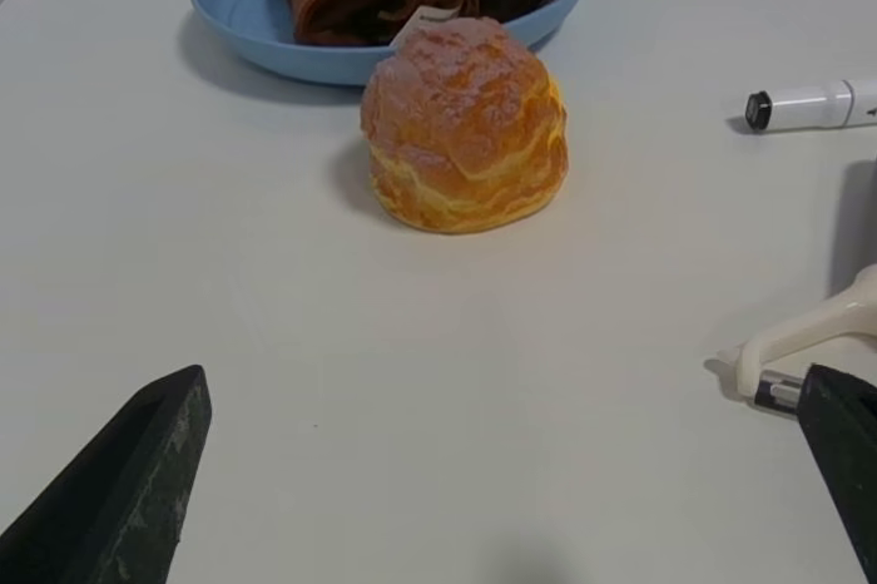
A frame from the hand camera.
Would the bun make it through a 10 centimeters-wide passage? Yes or no?
yes
